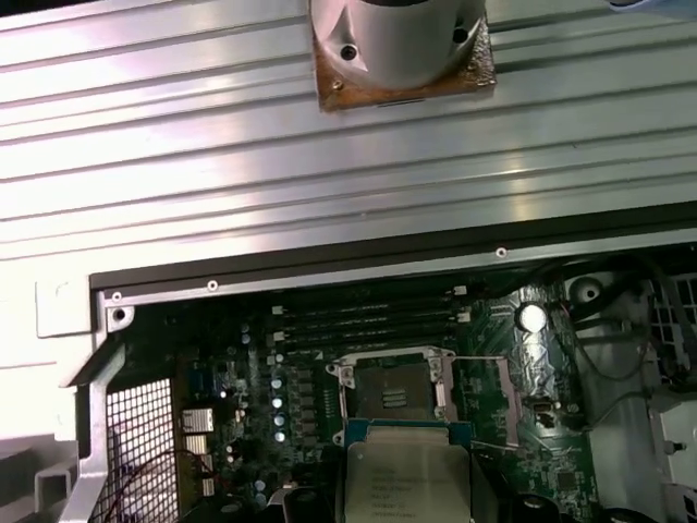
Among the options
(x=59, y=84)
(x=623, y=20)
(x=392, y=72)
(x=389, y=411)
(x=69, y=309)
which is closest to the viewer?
(x=69, y=309)

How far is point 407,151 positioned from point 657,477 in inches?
12.86

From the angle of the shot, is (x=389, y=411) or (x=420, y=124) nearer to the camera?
(x=389, y=411)

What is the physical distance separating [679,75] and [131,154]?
49.8cm

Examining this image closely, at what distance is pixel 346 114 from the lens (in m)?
0.393

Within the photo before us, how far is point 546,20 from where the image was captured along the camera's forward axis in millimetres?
387

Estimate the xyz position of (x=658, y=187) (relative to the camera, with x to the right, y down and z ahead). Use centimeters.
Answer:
(26.4, -6.7, 36.6)

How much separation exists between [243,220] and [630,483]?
0.380 m

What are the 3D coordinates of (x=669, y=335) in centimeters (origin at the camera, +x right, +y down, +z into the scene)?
(23.4, 5.0, 31.3)

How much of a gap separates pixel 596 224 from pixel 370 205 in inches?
8.41

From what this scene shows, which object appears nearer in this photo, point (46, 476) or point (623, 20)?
point (46, 476)

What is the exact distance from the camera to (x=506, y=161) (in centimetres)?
37.8

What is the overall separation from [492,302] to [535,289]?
3.5 cm

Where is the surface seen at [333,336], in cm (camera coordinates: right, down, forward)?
(-1.2, 5.6, 34.7)

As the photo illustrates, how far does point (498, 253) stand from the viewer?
0.652ft

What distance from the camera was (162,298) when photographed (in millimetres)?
212

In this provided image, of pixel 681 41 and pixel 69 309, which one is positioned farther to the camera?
pixel 681 41

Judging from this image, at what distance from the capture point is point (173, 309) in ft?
0.913

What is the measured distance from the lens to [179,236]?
396 millimetres

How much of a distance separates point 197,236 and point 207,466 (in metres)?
0.194

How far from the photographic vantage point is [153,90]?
411 millimetres

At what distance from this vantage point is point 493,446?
32.8 centimetres

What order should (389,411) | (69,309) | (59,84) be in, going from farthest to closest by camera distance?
(59,84), (389,411), (69,309)
